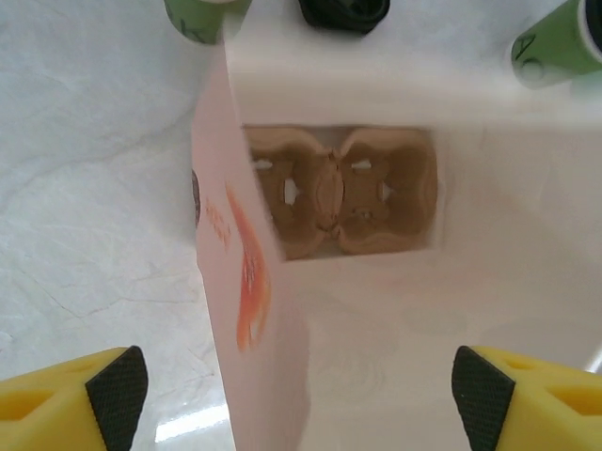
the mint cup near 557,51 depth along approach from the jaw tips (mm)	333
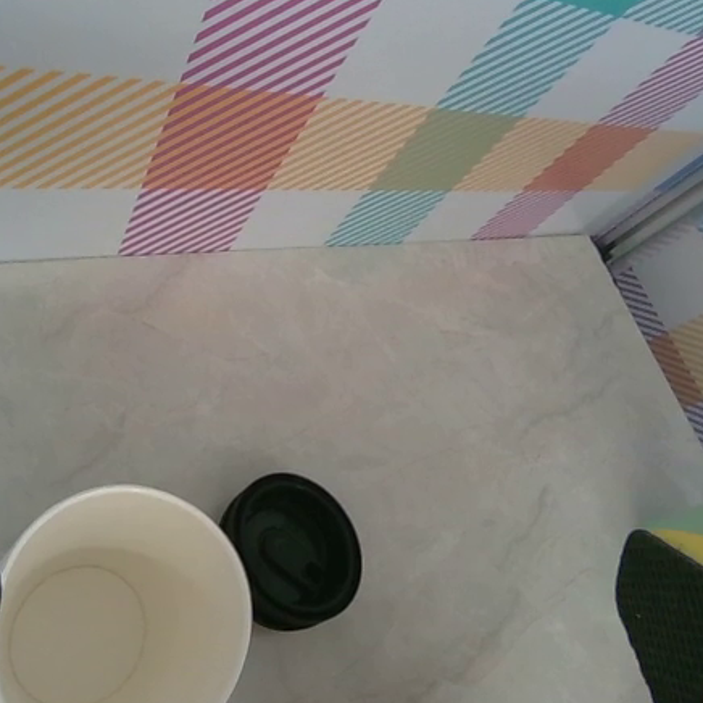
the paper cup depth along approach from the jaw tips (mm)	145
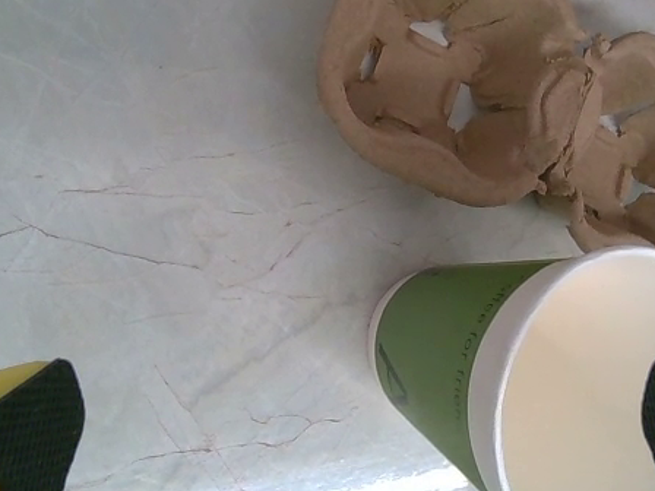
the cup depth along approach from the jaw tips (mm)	35
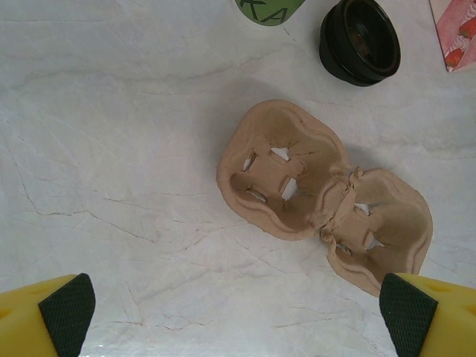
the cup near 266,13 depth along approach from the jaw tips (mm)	232
